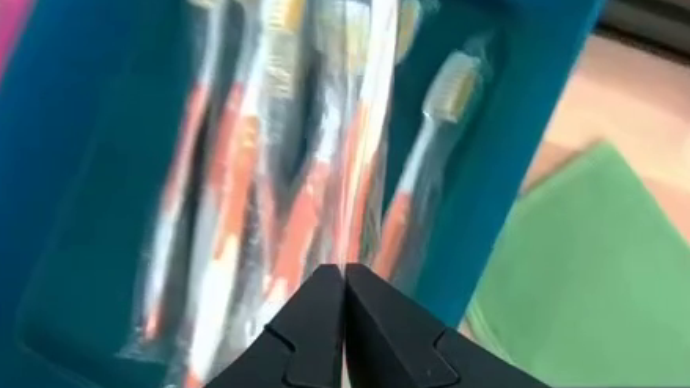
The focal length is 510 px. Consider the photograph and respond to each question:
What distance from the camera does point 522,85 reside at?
0.207 metres

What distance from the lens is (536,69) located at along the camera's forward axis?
0.651ft

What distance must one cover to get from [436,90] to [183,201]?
12.1cm

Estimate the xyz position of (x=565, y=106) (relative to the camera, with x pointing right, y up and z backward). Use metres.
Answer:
(0.098, 0.040, -0.238)

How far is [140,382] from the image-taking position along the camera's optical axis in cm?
22.9

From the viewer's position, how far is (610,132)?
0.778 ft

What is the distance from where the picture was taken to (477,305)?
234mm

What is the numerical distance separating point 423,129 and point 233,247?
0.306ft

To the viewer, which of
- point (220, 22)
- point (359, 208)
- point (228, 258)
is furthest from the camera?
point (220, 22)

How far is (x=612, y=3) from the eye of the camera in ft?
0.737

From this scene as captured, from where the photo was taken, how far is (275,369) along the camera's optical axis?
0.063 m

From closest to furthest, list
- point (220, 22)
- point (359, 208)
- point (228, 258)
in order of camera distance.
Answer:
point (359, 208) → point (228, 258) → point (220, 22)

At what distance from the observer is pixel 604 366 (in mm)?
231

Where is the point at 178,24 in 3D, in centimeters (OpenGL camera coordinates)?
(-7.9, 8.0, -23.7)

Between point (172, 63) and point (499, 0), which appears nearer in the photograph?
point (499, 0)

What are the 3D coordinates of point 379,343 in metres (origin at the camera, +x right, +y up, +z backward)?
(0.005, -0.021, -0.074)

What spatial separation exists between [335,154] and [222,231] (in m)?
0.056

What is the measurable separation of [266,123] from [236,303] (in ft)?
0.247

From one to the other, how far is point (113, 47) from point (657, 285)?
0.865 feet

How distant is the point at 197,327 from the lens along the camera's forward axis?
0.667 ft

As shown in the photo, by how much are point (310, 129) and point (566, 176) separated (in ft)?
0.382

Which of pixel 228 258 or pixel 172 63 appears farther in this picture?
pixel 172 63
